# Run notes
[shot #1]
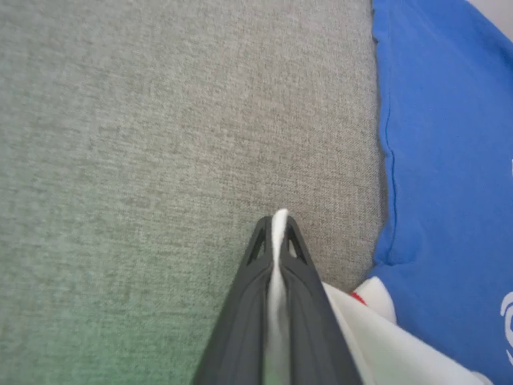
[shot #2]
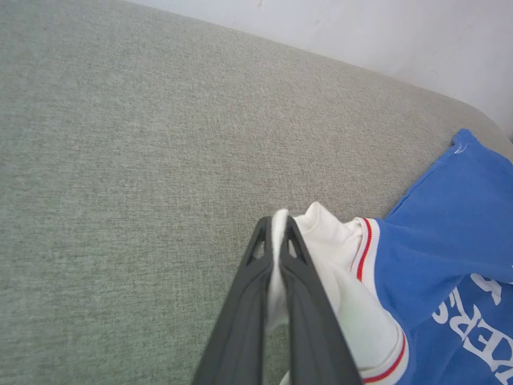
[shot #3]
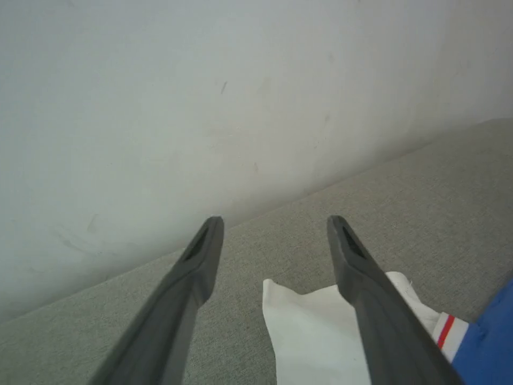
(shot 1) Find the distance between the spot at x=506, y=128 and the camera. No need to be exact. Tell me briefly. Roughly 0.18 metres from the viewpoint.
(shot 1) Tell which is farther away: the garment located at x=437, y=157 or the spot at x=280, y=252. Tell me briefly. Probably the garment located at x=437, y=157.
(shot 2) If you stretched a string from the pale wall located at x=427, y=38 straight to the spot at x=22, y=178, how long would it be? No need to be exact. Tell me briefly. Straight line: 0.67 metres.
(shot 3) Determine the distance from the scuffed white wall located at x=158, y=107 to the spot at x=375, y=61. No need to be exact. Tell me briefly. roughly 0.29 metres
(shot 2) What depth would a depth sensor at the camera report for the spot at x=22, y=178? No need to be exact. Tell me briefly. About 0.15 metres from the camera.
